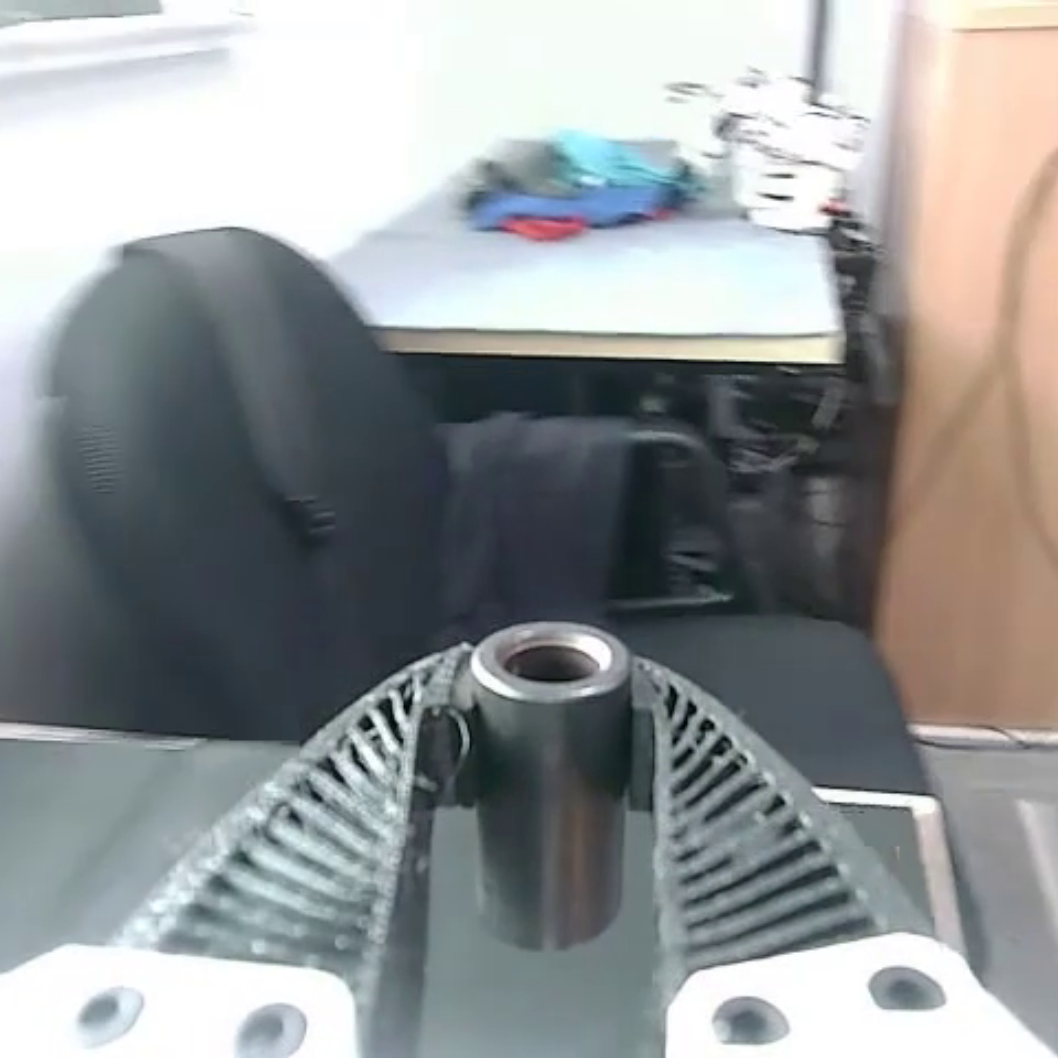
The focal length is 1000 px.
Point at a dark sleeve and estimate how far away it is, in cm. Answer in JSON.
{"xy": [549, 796], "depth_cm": 12.1}
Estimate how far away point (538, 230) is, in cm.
93.4
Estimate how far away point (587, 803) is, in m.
0.12
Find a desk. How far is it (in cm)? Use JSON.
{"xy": [605, 274], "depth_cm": 84.8}
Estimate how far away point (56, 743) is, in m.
0.42
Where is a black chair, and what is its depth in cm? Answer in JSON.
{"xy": [210, 463], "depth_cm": 54.3}
